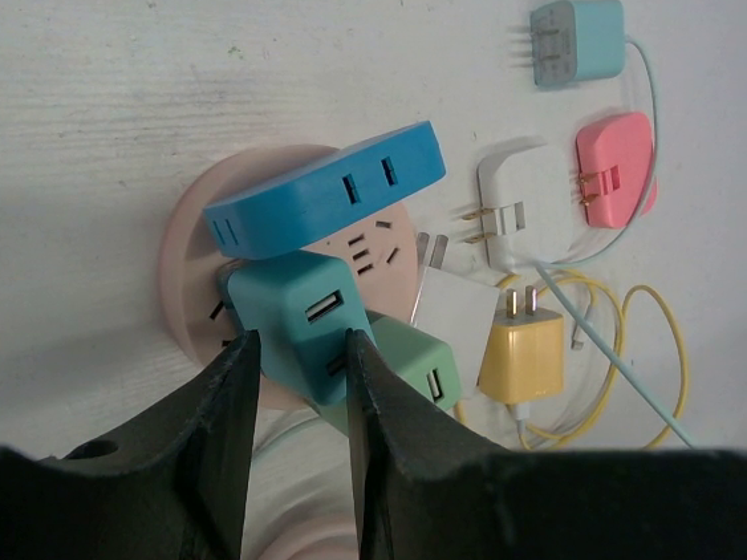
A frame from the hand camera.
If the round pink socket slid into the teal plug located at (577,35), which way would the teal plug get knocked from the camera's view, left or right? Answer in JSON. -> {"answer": "right"}
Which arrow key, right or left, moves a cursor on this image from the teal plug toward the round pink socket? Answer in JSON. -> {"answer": "left"}
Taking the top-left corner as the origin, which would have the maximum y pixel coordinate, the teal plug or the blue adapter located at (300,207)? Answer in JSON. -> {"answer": "the blue adapter"}
